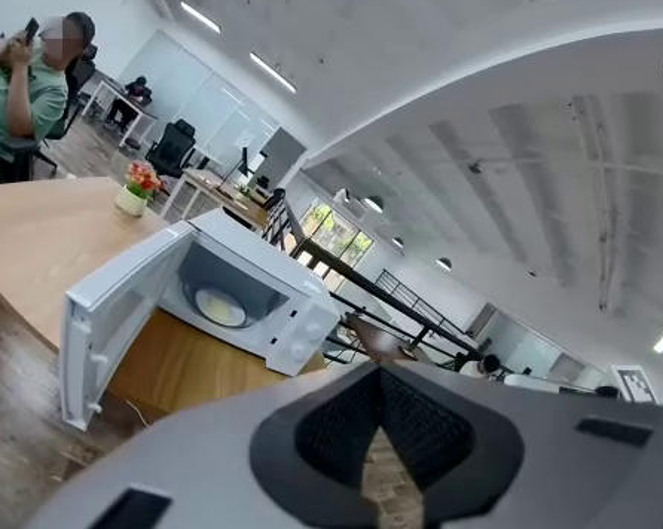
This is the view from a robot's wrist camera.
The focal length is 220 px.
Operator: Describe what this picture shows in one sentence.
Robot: A tilted view of a bright office shows a white microwave with its door open on a wooden table, a small pot of flowers, a seated person holding up a phone, and a gripper in the foreground.
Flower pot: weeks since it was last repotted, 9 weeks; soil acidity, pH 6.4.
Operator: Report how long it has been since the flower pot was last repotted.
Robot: 9 weeks
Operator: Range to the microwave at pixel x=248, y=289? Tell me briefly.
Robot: The distance between the lens and the microwave at pixel x=248, y=289 is 0.80 meters.
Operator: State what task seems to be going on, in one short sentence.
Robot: The gripper seems to be putting something into or taking something out of a microwave.
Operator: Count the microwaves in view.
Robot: One microwave
